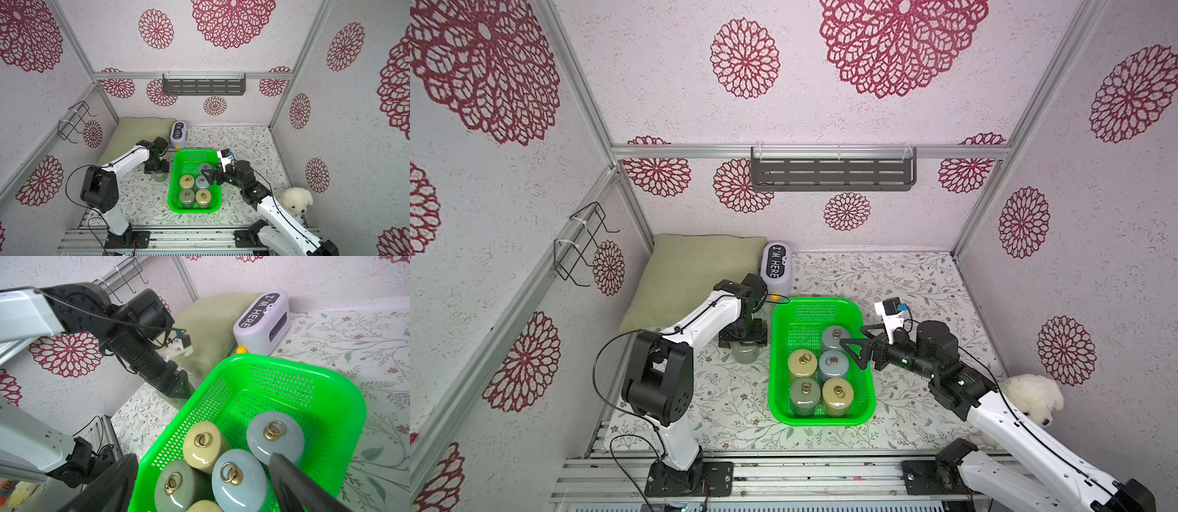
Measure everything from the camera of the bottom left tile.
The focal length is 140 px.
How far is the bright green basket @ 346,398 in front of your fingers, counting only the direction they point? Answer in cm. 11.4 cm
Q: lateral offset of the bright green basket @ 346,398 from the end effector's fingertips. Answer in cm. 20.5 cm to the right
